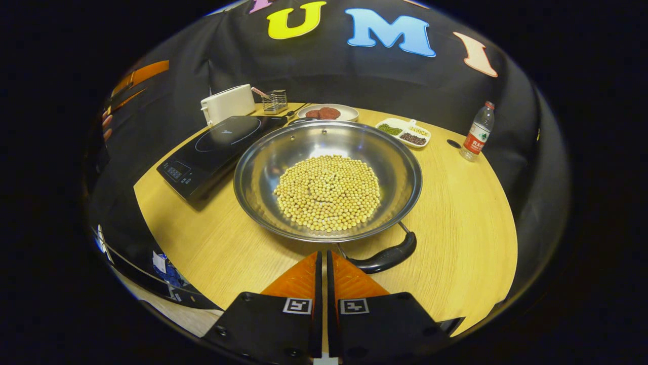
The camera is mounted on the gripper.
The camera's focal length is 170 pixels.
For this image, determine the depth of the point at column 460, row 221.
Maybe 21.2 cm.

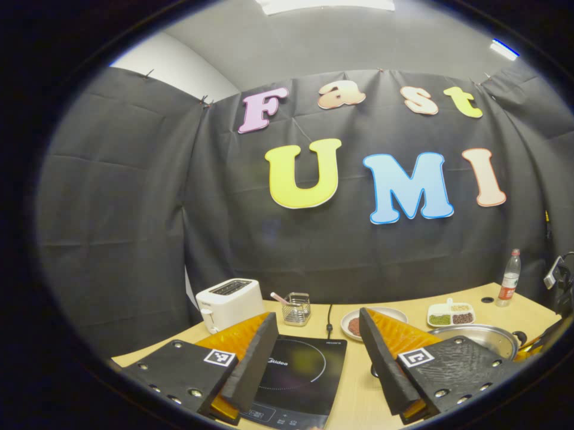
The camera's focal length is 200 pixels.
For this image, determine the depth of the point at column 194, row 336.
Maybe 45.8 cm.

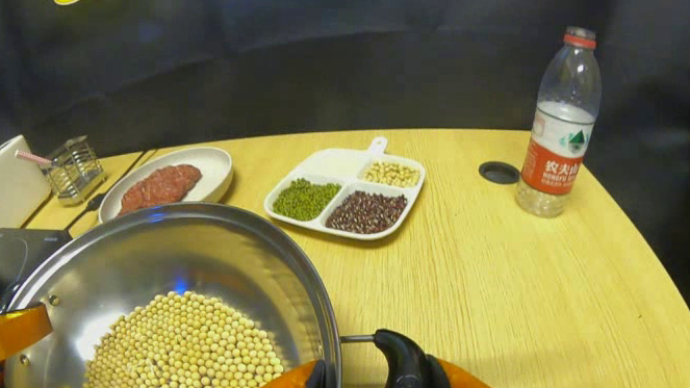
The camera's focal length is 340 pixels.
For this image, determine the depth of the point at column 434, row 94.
Maybe 52.6 cm.

